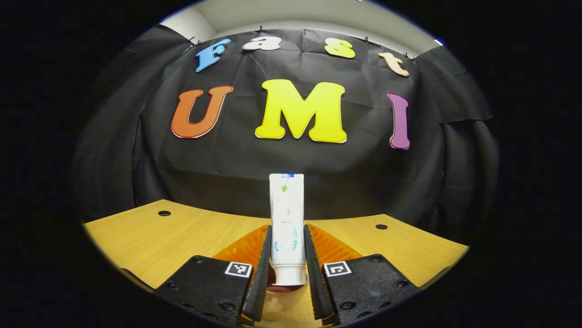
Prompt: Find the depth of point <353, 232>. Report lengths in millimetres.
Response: 403 mm

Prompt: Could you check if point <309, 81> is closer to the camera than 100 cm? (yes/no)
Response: Yes

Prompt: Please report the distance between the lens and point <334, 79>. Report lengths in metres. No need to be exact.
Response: 0.51 m

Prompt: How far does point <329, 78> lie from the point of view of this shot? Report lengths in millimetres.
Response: 507 mm

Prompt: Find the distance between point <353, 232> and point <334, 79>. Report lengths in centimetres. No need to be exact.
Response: 69 cm

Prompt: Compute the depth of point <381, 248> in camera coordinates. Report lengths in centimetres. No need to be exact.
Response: 28 cm

